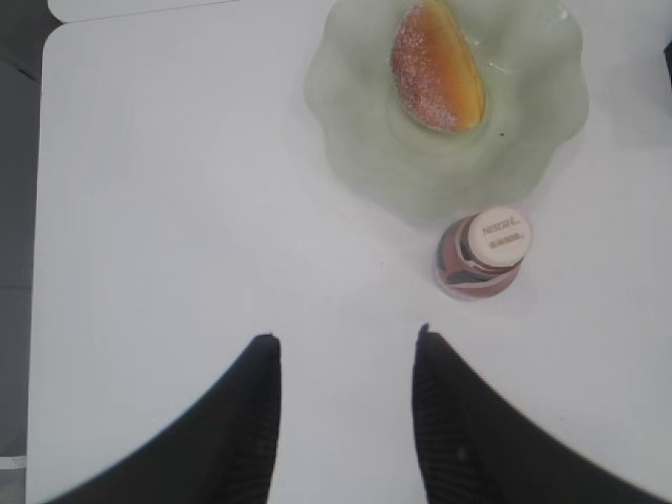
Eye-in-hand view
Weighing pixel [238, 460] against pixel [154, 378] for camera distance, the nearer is pixel [238, 460].
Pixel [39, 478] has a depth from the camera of 45 cm.
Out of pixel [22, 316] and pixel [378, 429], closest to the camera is pixel [378, 429].
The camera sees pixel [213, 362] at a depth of 45 cm.
